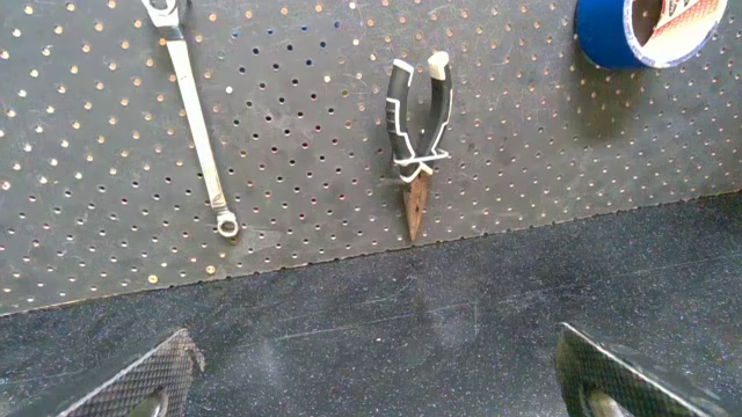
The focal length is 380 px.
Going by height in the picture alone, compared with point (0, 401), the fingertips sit higher.
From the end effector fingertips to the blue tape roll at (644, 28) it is 15.2 in.
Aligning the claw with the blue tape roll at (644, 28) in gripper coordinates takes 8.9 in right and 2.8 in up.
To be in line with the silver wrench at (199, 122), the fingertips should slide 5.6 in left.
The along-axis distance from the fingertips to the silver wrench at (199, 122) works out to 8.3 in.
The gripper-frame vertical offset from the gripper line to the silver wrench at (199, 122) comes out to 0.2 in up.
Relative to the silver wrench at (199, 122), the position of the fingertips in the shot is lower.
